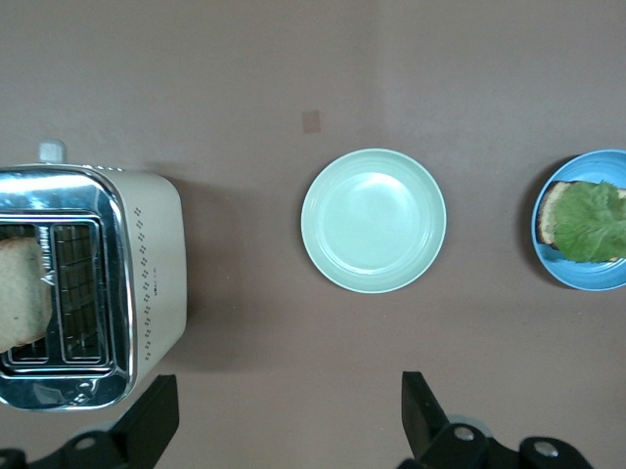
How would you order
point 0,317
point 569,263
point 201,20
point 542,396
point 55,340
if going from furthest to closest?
point 542,396 > point 569,263 > point 201,20 > point 55,340 > point 0,317

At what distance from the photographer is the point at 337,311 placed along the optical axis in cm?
56.0

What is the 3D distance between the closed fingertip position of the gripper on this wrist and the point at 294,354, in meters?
0.419

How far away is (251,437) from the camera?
0.585 m

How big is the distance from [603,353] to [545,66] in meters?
0.434

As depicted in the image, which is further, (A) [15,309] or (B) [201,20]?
(B) [201,20]

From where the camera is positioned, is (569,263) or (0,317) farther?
(569,263)

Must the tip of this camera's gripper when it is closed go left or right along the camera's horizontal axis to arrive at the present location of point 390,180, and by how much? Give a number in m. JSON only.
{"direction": "right", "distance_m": 0.114}

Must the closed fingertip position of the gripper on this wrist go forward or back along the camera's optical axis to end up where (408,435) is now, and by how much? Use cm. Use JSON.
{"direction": "back", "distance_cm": 2.4}

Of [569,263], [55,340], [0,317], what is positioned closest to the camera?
[0,317]

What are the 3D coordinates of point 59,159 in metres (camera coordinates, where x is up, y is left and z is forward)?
(0.085, 0.276, 0.403)

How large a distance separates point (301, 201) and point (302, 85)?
0.522 feet

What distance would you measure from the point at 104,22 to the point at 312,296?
0.471 metres

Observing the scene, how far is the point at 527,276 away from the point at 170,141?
1.805ft

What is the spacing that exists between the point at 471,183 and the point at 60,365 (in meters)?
0.547

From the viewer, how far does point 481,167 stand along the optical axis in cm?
53.5

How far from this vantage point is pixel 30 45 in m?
0.507

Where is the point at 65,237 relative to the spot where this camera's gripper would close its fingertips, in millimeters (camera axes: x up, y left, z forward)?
(63, 239, 208)

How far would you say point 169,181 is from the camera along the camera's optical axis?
1.744 feet

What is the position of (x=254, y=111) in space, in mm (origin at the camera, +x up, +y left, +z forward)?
(175, 85, 522)

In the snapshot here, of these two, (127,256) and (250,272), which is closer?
(127,256)

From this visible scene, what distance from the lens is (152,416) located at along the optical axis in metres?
0.126

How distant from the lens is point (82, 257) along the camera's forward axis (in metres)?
0.396

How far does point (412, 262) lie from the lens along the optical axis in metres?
0.539

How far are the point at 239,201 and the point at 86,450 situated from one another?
45.4 cm

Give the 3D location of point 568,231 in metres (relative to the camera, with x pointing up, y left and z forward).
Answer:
(0.010, -0.343, 0.511)

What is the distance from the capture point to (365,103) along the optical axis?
1.714 ft
